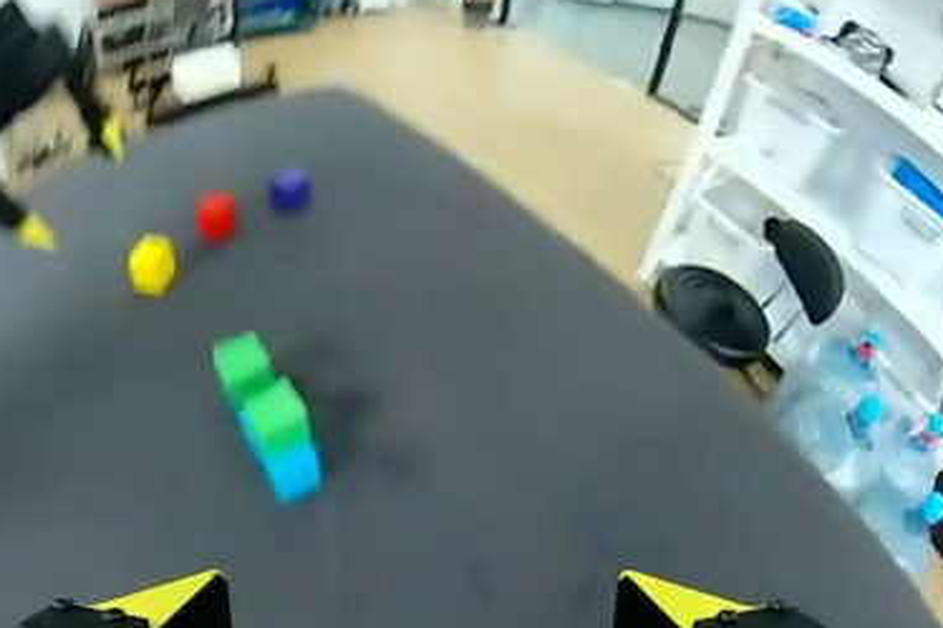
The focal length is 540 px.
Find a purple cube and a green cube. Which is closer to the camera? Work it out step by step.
Purple cube: pixel (288, 185), depth ≈ 49.6 cm
Green cube: pixel (278, 417), depth ≈ 29.8 cm
Depths: 29.8 < 49.6
Closer: green cube
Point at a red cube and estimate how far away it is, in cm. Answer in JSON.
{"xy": [215, 210], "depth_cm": 46.0}
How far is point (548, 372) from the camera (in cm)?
41.8
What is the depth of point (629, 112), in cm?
271.0
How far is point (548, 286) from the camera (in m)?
0.481
